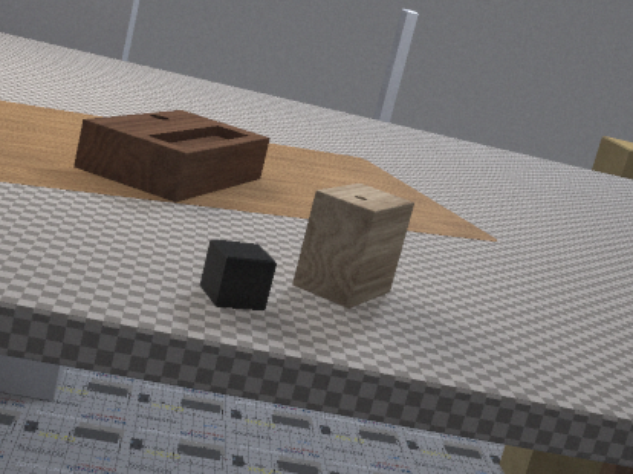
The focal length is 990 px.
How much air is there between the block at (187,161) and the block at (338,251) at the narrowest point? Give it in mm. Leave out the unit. 155
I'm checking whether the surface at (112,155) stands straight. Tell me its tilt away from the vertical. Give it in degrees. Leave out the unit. 0
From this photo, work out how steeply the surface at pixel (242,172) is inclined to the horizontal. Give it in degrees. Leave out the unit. 90
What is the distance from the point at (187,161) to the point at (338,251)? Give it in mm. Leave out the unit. 198
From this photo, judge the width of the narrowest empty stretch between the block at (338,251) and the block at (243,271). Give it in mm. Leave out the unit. 44
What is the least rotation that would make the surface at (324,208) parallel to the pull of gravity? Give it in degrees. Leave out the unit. 0
